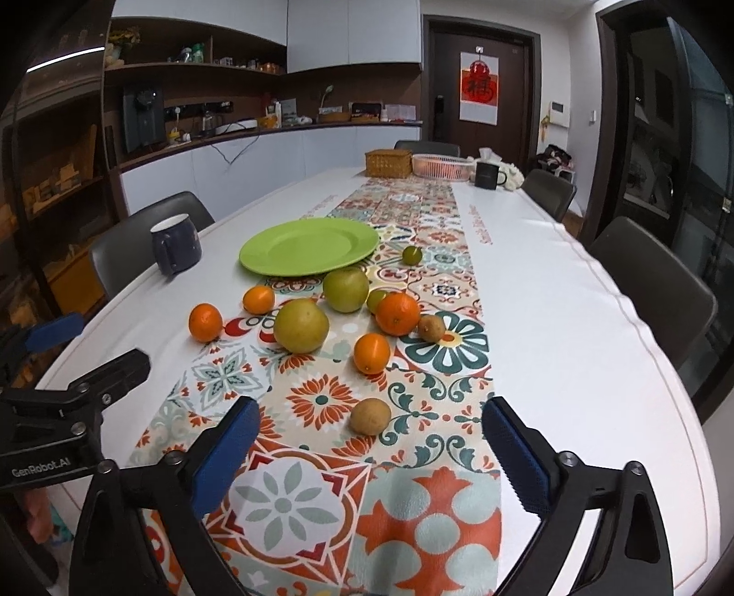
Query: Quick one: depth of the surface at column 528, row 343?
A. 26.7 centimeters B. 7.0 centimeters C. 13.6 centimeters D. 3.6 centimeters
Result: A. 26.7 centimeters
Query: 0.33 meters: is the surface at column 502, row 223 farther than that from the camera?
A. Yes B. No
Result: A. Yes
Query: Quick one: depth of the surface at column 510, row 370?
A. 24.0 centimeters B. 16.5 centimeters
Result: A. 24.0 centimeters
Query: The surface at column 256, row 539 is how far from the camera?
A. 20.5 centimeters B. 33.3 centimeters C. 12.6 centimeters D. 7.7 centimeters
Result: C. 12.6 centimeters
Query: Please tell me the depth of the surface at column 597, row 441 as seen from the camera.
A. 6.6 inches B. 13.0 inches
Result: A. 6.6 inches
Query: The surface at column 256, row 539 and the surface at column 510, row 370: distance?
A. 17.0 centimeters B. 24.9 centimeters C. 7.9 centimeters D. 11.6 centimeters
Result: B. 24.9 centimeters
